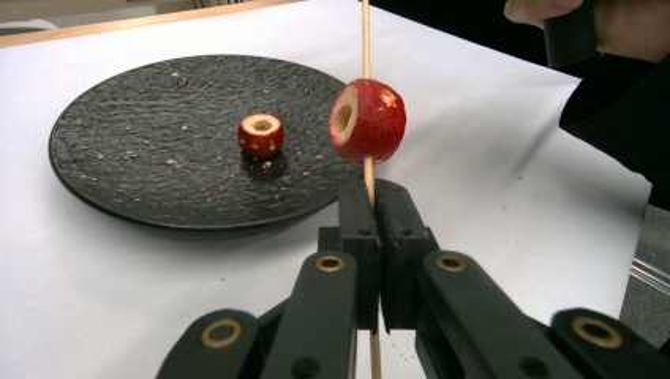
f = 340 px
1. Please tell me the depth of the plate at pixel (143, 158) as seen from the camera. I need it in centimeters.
21.2 centimeters
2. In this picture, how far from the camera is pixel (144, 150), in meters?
0.217 meters
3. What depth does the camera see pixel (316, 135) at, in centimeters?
25.3 centimeters
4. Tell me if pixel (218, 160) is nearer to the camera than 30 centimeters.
yes
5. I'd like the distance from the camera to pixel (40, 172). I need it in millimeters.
211 millimeters
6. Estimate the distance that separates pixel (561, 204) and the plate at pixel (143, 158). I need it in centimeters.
28.5 centimeters
